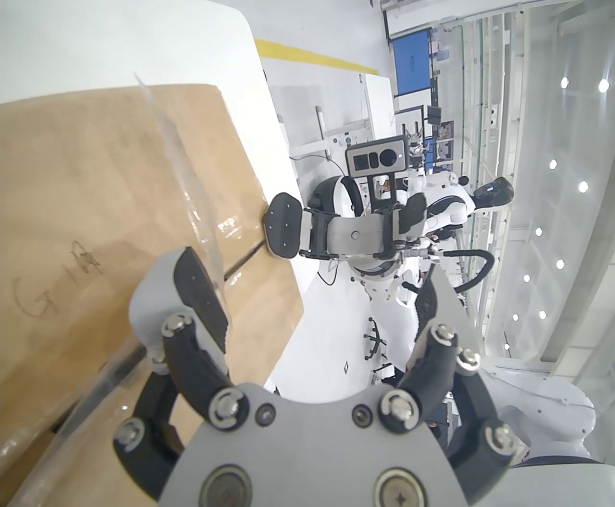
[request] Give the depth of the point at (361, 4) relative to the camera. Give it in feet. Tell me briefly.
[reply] Somewhere near 11 feet.
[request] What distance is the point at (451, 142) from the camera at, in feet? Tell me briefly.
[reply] It's roughly 18 feet from the lens.
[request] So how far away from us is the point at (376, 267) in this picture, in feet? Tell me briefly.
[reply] It's 1 foot away.
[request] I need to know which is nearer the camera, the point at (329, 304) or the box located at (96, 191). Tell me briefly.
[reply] The box located at (96, 191), I think.
